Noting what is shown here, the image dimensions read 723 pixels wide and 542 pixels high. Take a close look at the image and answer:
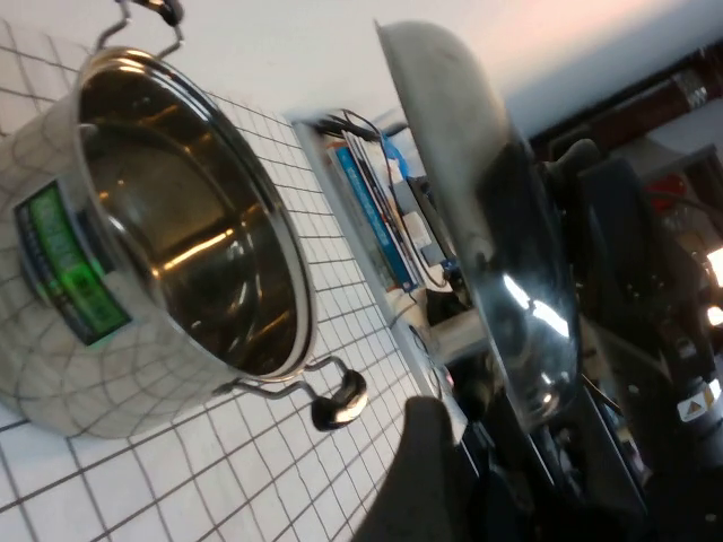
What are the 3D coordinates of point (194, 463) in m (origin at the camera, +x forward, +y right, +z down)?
(0.509, -0.121, 0.136)

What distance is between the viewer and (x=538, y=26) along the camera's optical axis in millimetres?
1067

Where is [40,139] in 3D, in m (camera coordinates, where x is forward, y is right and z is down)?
(0.341, -0.158, -0.070)

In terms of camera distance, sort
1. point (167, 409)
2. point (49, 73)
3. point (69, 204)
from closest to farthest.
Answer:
point (69, 204) → point (167, 409) → point (49, 73)

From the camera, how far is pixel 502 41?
106.4 centimetres

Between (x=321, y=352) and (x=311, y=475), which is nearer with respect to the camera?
(x=311, y=475)

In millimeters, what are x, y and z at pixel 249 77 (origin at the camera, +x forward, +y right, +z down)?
(826, -131, -245)

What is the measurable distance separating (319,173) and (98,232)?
827 mm

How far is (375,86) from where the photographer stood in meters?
1.017

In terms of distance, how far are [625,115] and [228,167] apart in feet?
5.011

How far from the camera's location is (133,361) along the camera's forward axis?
1.156 ft

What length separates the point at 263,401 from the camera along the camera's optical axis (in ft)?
2.089

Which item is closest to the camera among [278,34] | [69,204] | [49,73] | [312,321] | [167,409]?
[69,204]

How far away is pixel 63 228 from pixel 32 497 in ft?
0.521

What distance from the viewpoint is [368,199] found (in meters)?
1.293

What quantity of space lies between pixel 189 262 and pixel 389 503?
1.524ft

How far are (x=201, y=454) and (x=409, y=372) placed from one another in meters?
0.596

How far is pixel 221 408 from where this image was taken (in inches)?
22.47

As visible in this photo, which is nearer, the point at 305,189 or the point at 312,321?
the point at 312,321

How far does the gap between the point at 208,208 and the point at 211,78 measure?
315mm

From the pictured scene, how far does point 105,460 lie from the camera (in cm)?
43.7

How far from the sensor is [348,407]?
1.346 feet

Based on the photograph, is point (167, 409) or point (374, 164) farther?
point (374, 164)
